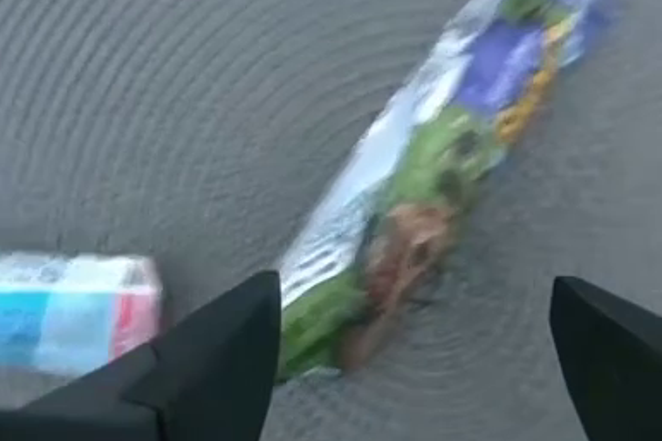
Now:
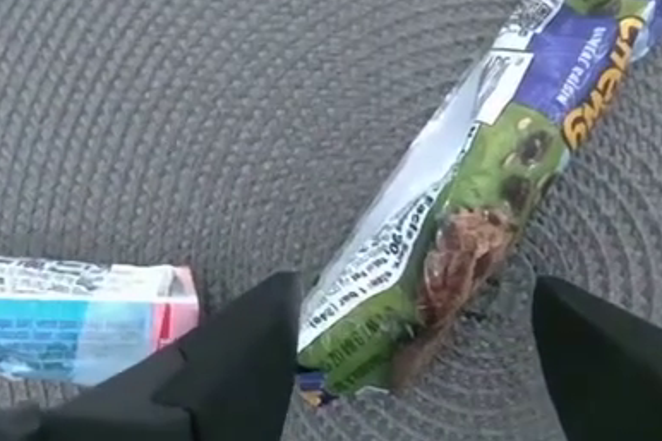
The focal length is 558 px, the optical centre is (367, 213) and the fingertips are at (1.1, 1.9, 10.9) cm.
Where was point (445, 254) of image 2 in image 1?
[385, 244]
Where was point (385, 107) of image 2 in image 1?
[333, 108]
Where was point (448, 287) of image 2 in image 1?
[387, 273]
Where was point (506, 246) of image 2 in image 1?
[444, 236]
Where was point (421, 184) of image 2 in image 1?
[365, 180]
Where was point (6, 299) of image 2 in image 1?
out of view
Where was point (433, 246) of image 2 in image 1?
[374, 237]
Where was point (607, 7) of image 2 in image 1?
[537, 16]
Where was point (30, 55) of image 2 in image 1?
out of view
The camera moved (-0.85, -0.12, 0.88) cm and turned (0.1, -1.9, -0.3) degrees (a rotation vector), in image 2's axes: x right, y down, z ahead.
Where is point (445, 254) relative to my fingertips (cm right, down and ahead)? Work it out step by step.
Same point in image 1: (385, 244)
Lens distortion: small
Corrected for the turn = (385, 244) rotated by (-0.1, 1.9, 0.3) degrees = (403, 245)
Disparity in x = 403 - 445 = -42 px
Pixels from centre = 403 - 367 = 36 px
Depth = (focal length * move right - pixels from centre * move ahead) / disparity = (558 * (-0.85) - 36 * 0.88) / (-42) = (-474.3 - 31.68) / (-42) = -505.98 / (-42) = 12.0 cm
Right of the camera = (x - centre x) * depth / focal length = (445 - 367) * 12.0 / 558 = 1.7 cm
Down from the camera = (y - centre y) * depth / focal length = (254 - 213) * 12.0 / 558 = 0.9 cm
Offset = (right, down, depth) - fingertips = (1.7, 0.9, 12.0) - (1.1, 1.9, 10.9) = (0.6, -1.0, 1.1) cm
Between the fingers? maybe
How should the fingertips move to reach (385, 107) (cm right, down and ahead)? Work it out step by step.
Same point in image 1: (333, 108)
Lens distortion: small
Corrected for the turn = (333, 108) rotated by (-0.1, 1.9, 0.3) degrees = (352, 109)
Disparity in x = 352 - 385 = -33 px
Pixels from centre = 352 - 367 = -15 px
Depth = (focal length * move right - pixels from centre * move ahead) / disparity = (558 * (-0.85) - (-15) * 0.88) / (-33) = (-474.3 - (-13.2)) / (-33) = -461.1 / (-33) = 14.0 cm
Right of the camera = (x - centre x) * depth / focal length = (385 - 367) * 14.0 / 558 = 0.5 cm
Down from the camera = (y - centre y) * depth / focal length = (107 - 213) * 14.0 / 558 = -2.7 cm
Offset = (right, down, depth) - fingertips = (0.5, -2.7, 14.0) - (1.1, 1.9, 10.9) = (-0.6, -4.6, 3.1) cm
Between the fingers? no
